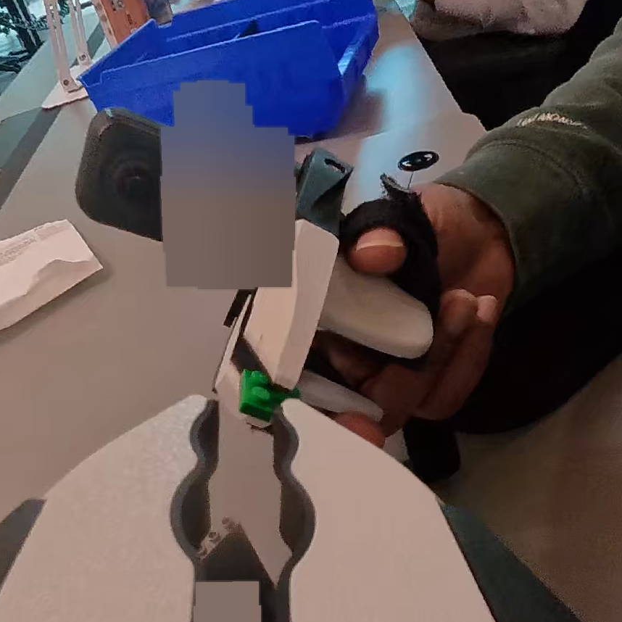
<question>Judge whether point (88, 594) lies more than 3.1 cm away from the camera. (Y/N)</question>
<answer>Y</answer>
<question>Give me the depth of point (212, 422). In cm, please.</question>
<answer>11.6 cm</answer>
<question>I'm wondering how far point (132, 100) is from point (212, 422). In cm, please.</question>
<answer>66.1 cm</answer>
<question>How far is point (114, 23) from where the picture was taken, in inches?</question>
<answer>39.2 in</answer>
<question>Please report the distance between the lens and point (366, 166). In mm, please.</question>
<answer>598 mm</answer>
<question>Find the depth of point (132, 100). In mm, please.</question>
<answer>701 mm</answer>
